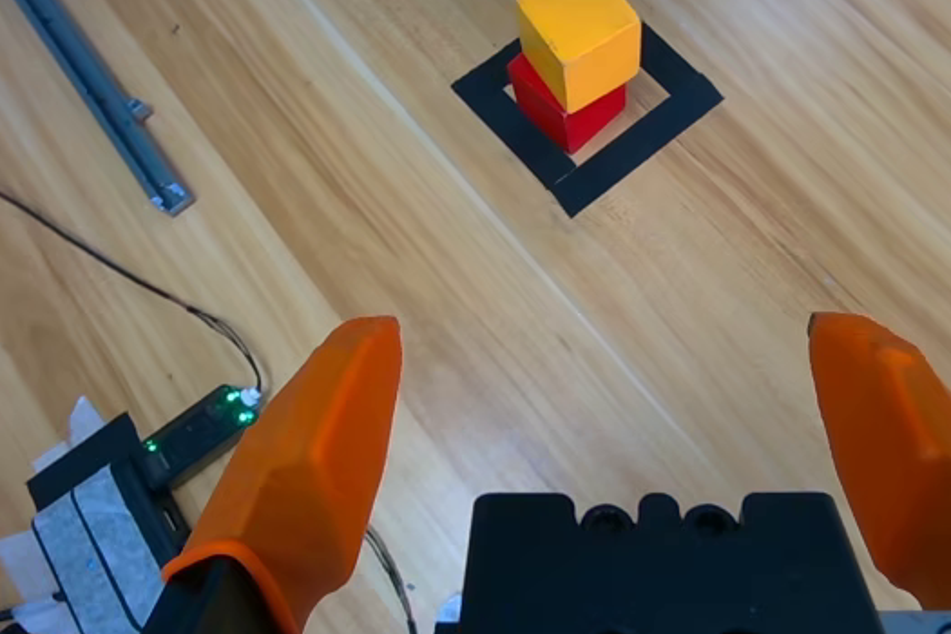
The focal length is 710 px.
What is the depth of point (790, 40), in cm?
37.3
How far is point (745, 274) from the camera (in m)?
0.34
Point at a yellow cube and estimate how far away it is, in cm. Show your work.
Pixel: (580, 29)
Endpoints: (530, 64), (630, 4)
Span in pixels = sqrt((630 - 530)^2 + (64 - 4)^2) = 117 px
Real span ≈ 5.2 cm
Depth = focal length * real span / span in pixels = 710 * 5.2 / 117 = 31.6 cm
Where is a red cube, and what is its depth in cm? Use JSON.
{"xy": [571, 129], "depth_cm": 34.2}
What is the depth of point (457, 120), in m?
0.37
